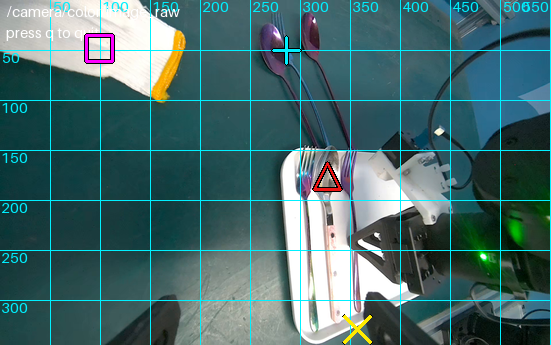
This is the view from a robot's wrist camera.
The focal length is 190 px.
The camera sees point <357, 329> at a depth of 26.1 cm.
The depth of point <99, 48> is 16.6 cm.
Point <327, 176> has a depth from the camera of 24.7 cm.
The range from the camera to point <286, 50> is 26.6 cm.
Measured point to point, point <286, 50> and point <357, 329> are 36.9 cm apart.
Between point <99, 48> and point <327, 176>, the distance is 25.6 cm.
